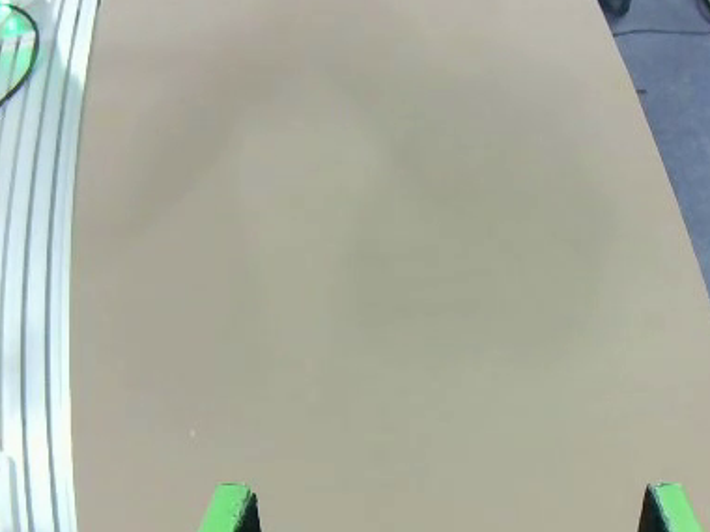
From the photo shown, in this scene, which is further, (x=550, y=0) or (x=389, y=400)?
(x=550, y=0)

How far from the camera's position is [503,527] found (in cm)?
50.6

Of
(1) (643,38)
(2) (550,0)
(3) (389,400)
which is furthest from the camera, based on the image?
(1) (643,38)

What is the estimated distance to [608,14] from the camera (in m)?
2.048

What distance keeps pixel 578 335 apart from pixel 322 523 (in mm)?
279

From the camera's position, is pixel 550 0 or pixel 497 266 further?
pixel 550 0

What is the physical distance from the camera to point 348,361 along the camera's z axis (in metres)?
0.559

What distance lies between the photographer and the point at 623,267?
61.7 cm

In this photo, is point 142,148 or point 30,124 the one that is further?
point 30,124

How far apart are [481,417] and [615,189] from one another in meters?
0.284

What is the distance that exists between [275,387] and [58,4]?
0.723 meters

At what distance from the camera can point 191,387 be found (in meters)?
0.541

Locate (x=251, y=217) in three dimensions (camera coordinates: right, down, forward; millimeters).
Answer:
(-94, -45, 610)

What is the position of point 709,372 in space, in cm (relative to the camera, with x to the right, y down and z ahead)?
(33.6, 9.8, 57.8)

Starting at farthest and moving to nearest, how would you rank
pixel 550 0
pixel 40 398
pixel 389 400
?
pixel 550 0
pixel 40 398
pixel 389 400

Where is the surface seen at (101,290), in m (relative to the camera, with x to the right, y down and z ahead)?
(-0.225, 0.018, 0.573)

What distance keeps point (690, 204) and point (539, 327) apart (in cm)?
141.5

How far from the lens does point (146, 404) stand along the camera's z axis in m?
0.532

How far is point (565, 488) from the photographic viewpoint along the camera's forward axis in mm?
523

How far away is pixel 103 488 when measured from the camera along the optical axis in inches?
19.69

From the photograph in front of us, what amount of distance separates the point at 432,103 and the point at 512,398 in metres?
0.312

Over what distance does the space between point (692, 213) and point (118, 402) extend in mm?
1673

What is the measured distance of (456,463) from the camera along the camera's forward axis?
0.527m
